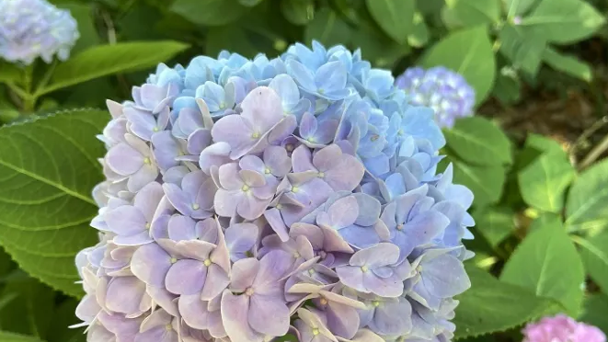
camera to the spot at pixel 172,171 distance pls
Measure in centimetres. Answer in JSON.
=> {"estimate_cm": 45.8}
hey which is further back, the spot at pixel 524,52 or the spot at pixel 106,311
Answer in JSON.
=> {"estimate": "spot at pixel 524,52"}
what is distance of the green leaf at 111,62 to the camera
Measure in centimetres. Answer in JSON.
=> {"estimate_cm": 70.2}
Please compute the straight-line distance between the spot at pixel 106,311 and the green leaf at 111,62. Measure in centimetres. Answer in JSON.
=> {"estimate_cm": 31.0}
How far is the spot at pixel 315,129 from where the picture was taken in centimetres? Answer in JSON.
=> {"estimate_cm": 45.8}
